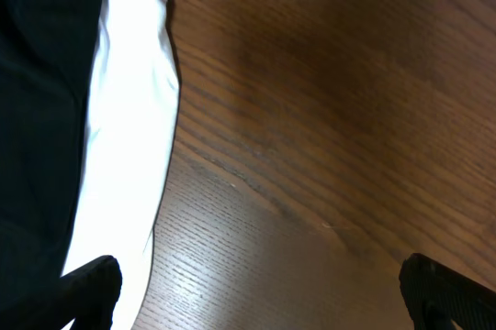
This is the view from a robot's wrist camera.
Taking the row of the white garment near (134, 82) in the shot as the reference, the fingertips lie below it.
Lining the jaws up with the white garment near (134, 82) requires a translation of 4 inches to the left and 1 inch up.
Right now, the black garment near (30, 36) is 8 inches from the gripper tips.
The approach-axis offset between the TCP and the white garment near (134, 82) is 6 inches.
